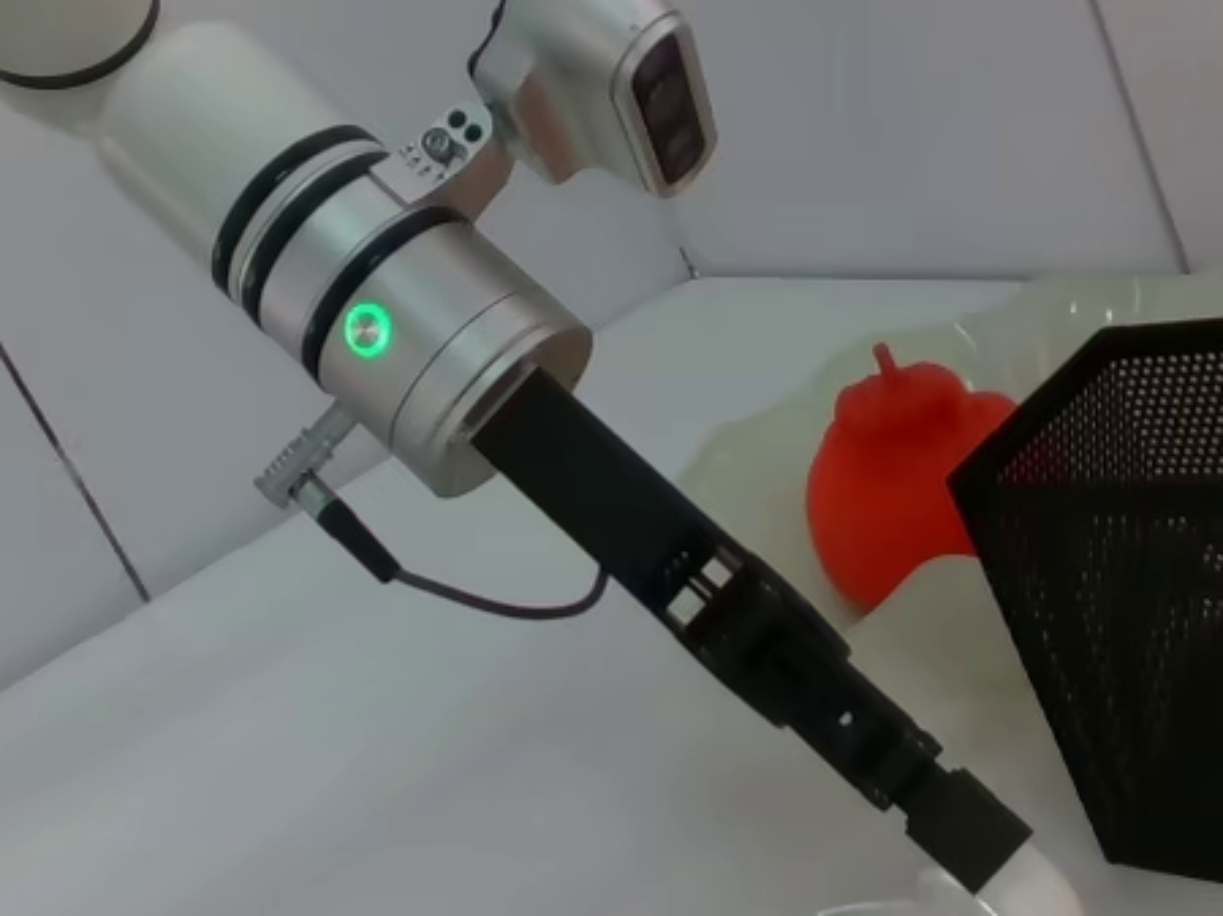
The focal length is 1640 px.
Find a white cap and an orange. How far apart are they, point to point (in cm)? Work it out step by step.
White cap: pixel (1023, 901), depth ≈ 35.1 cm
Orange: pixel (906, 485), depth ≈ 52.1 cm
Difference in the image plane ≈ 8.3 cm
Depth difference = 52.1 - 35.1 = 17.0 cm
Distance = √(difference in the image plane² + depth difference²) = √(8.3² + 17.0²) = 18.9 cm
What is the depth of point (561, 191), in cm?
102.1
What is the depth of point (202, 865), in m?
0.61
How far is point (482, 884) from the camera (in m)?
0.51
